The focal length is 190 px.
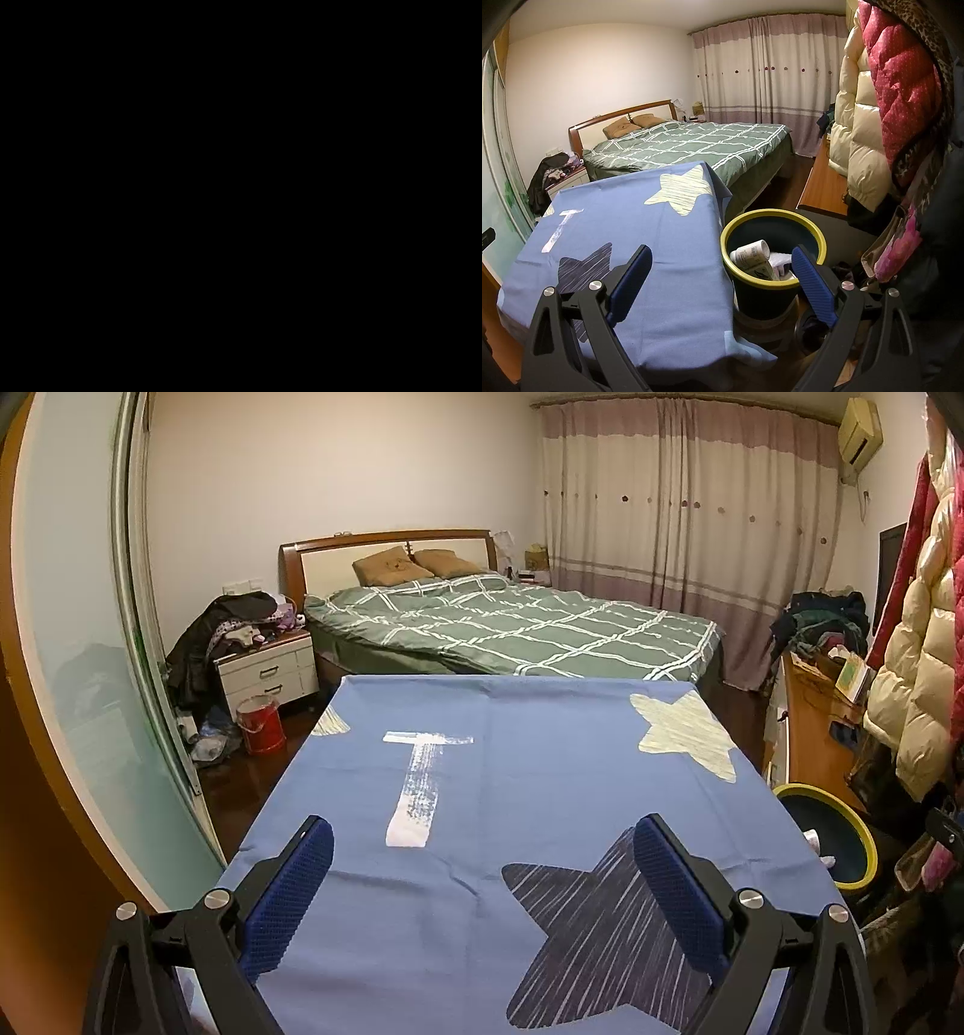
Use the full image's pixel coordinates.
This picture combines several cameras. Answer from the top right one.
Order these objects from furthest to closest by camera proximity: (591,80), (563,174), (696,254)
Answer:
1. (591,80)
2. (563,174)
3. (696,254)

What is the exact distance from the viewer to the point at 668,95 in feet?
9.626

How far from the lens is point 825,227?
0.664 m

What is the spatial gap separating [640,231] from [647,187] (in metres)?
0.207

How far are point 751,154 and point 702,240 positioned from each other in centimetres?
106.5

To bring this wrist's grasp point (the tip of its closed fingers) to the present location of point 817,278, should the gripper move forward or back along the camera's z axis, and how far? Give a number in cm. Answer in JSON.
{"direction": "back", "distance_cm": 5.3}

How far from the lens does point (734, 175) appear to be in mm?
1080

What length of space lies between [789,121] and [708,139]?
168.6 centimetres

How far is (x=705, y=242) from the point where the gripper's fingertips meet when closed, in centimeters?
20.7

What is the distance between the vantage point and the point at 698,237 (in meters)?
0.343

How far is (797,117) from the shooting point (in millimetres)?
2569

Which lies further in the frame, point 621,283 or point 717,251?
point 717,251

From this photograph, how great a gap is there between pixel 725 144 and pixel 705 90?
238.3 cm

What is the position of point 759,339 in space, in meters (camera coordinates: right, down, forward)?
(0.136, 0.505, 0.506)

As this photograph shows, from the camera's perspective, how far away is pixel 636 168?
124.0 centimetres

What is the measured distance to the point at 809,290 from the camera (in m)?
0.080

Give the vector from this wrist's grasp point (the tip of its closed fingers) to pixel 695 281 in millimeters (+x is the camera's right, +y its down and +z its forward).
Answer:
(-40, 89, 127)

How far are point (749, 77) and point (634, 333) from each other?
3.400m

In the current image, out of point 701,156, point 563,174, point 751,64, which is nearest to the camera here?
point 701,156

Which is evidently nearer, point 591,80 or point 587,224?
point 587,224

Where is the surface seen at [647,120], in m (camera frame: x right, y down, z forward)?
(-1.118, -1.178, 2.499)

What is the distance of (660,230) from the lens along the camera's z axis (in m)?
0.365

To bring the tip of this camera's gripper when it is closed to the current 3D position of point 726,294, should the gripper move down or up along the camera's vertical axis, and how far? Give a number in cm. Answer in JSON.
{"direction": "down", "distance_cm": 10.0}

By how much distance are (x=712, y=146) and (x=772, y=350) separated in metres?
1.420

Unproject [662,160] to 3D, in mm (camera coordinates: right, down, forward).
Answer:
(-435, -274, 1300)

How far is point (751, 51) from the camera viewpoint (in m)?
2.383

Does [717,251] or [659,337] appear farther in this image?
[717,251]
